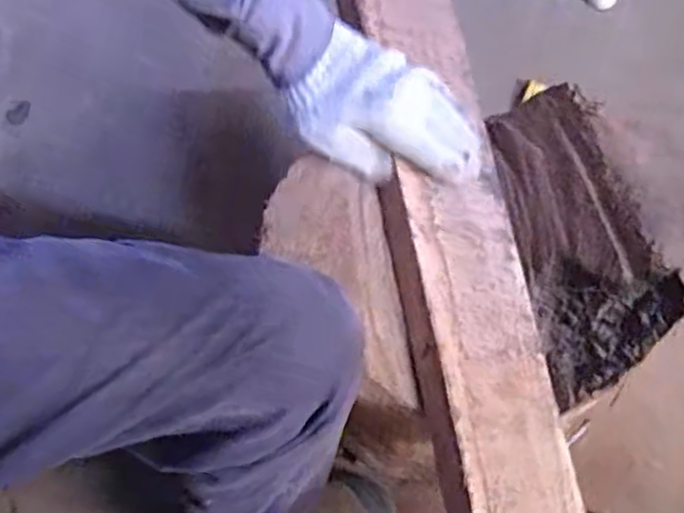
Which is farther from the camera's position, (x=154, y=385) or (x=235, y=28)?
(x=235, y=28)

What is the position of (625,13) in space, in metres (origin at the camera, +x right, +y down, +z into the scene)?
(0.476, -0.399, 1.144)

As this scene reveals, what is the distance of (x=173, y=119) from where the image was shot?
44.10 inches

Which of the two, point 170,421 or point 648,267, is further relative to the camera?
point 648,267

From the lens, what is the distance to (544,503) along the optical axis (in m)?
0.490

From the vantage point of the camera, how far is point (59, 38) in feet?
3.530

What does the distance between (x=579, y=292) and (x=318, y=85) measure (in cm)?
27.3

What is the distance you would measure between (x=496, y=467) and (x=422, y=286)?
152 millimetres

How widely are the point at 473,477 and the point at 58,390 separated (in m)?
0.285

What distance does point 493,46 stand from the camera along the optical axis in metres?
1.280

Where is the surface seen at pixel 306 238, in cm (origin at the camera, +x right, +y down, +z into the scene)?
(-2.7, -1.1, 54.2)

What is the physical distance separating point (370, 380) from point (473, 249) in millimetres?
152

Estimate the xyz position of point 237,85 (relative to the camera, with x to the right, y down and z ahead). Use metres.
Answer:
(-0.157, -0.259, 1.089)

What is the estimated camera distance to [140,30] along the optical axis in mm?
1071

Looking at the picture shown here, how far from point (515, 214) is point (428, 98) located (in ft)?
0.438

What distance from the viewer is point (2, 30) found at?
1066mm

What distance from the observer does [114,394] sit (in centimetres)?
40.0

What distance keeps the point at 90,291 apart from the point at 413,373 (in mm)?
245

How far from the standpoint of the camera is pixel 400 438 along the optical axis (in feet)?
2.192

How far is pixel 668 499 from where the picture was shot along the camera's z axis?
2.574ft
